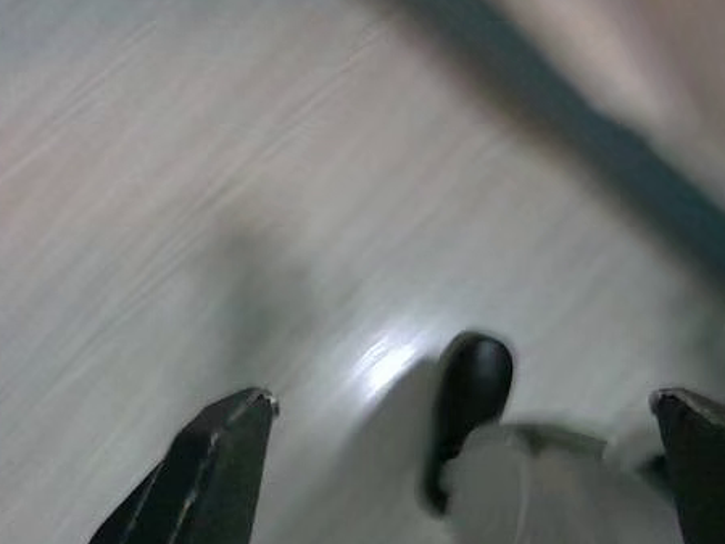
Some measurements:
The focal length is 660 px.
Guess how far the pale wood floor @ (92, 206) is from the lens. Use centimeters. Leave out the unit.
71.2
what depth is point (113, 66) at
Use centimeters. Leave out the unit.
73.4
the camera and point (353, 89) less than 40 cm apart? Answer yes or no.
no
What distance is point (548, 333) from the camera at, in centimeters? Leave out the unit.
68.5
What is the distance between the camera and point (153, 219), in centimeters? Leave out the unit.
70.9
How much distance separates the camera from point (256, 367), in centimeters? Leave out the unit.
68.6
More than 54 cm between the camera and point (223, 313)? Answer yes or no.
yes
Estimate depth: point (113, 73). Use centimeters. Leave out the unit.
73.3
